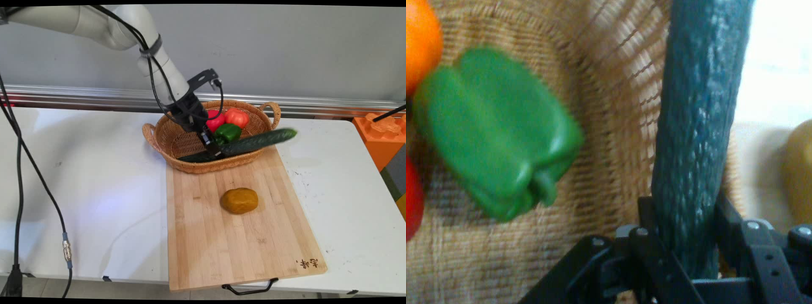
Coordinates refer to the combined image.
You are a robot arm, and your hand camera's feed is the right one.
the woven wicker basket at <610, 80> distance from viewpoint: 10.6 inches.
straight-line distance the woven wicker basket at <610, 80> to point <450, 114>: 4.7 inches.
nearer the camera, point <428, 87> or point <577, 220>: Point <428, 87>.
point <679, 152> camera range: 5.9 inches.
